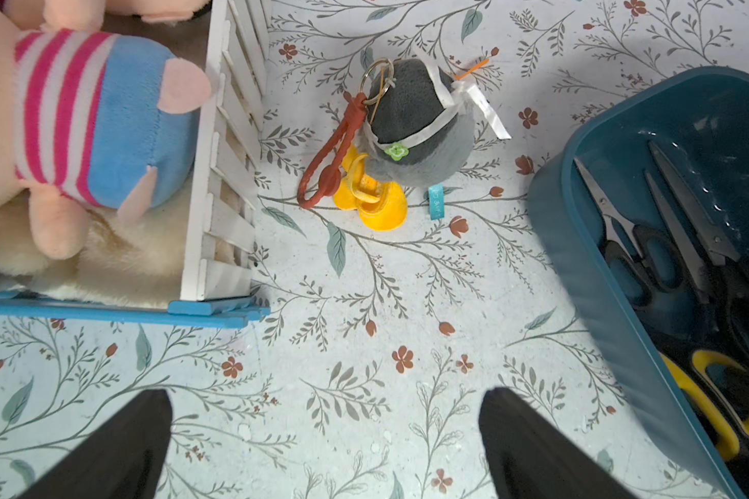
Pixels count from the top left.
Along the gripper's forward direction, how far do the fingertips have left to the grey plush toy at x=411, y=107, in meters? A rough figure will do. 0.15 meters
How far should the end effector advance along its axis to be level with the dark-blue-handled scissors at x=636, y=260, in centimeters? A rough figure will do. 15 centimeters
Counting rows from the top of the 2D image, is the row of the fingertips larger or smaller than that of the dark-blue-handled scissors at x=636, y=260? larger
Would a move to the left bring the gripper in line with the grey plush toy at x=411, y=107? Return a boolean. false
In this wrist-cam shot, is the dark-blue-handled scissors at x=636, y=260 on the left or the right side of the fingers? right
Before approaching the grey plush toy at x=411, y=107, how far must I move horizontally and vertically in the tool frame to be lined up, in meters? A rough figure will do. 0.05 meters to the right, 0.05 meters up
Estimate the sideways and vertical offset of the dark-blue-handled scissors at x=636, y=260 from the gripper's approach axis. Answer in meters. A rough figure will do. 0.22 meters to the right, 0.06 meters down
